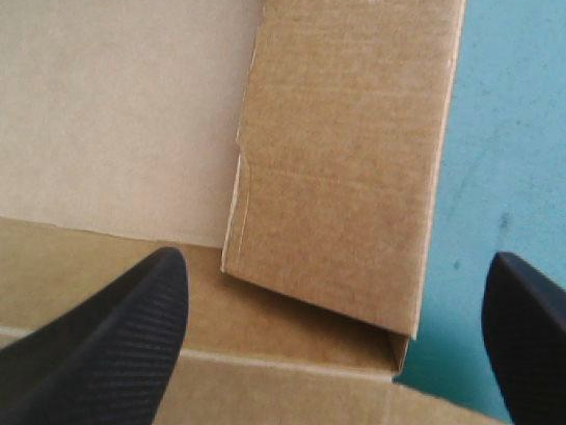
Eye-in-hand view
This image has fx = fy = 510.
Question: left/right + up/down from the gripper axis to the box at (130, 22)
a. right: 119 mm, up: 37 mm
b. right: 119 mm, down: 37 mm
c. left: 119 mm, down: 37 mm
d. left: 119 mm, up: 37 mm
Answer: d.

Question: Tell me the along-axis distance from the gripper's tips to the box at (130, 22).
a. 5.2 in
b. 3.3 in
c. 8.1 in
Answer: c.

